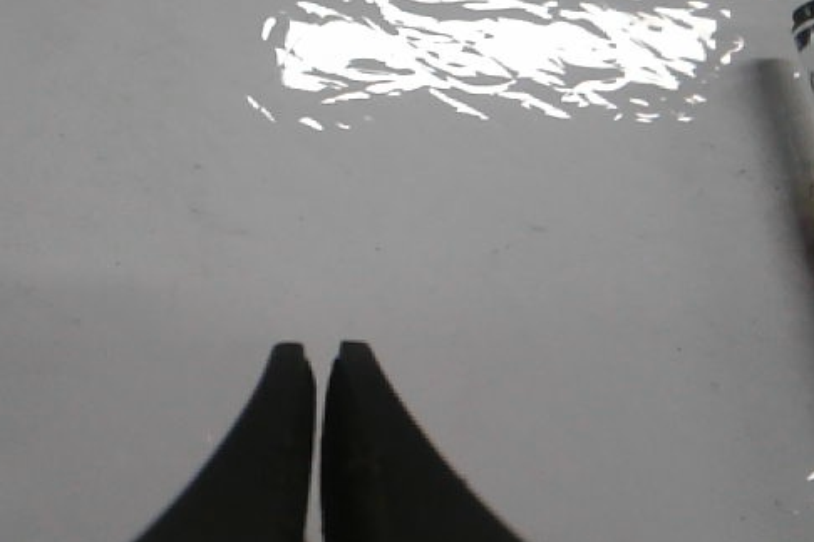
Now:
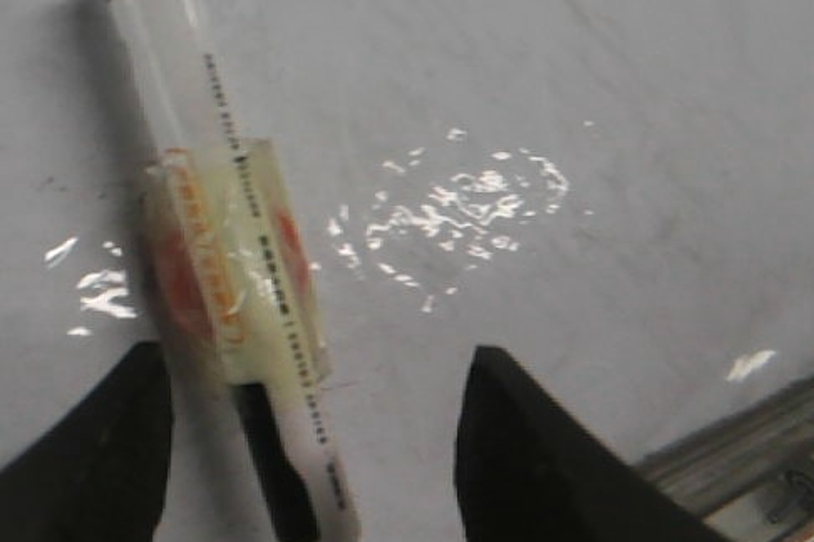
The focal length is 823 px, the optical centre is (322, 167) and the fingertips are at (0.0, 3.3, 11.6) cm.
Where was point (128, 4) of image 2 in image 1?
out of view
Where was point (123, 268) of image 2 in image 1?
[792, 238]
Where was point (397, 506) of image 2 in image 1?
out of view
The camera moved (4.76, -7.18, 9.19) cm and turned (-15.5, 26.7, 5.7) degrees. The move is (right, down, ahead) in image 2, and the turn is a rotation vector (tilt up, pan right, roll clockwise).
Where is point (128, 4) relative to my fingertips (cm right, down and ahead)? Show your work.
Same point in image 1: out of view, so can't triangulate
Estimated depth ~ 14.2 cm
Right of the camera = (x - centre x) * depth / focal length = (128 - 322) * 14.2 / 823 = -3.3 cm
Down from the camera = (y - centre y) * depth / focal length = (4 - 167) * 14.2 / 823 = -2.8 cm
Offset = (right, down, depth) - fingertips = (-3.3, -2.8, 14.2) - (0.0, 3.3, 11.6) = (-3.3, -6.1, 2.6) cm
Would the fingertips close on that exact spot? no
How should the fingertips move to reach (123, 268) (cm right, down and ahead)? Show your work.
Same point in image 1: (792, 238)
Lens distortion: small
Corrected for the turn = (792, 238) rotated by (15.5, -26.7, -5.7) degrees = (362, -9)
Shift in y = -9 - 268 = -277 px
Pixels from centre = -9 - 167 = -176 px
Depth = (focal length * move down - pixels from centre * move ahead) / shift = (823 * (-7.18) - (-176) * 9.19) / (-277) = (-5909.14 - (-1617.44)) / (-277) = -4291.7 / (-277) = 15.5 cm
Right of the camera = (x - centre x) * depth / focal length = (123 - 322) * 15.5 / 823 = -3.7 cm
Down from the camera = (y - centre y) * depth / focal length = (268 - 167) * 15.5 / 823 = 1.9 cm
Offset = (right, down, depth) - fingertips = (-3.7, 1.9, 15.5) - (0.0, 3.3, 11.6) = (-3.7, -1.4, 3.9) cm
Would the fingertips close on that exact spot? no
